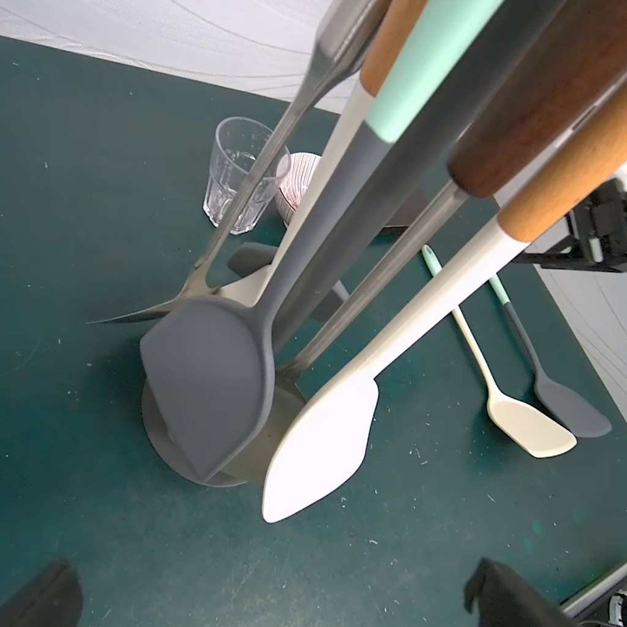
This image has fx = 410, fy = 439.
[request] how far left-right is the brown wooden handle at (x=599, y=36) relative to the hand
Round it.
[reply] right 0.07 m
[request] The brown wooden handle at (x=599, y=36) — how far ahead of the fingertips along the approach axis? Round it.
[reply] 0.04 m
[request] you need to point at the brown wooden handle at (x=599, y=36) - up or down in your camera picture?
[reply] up
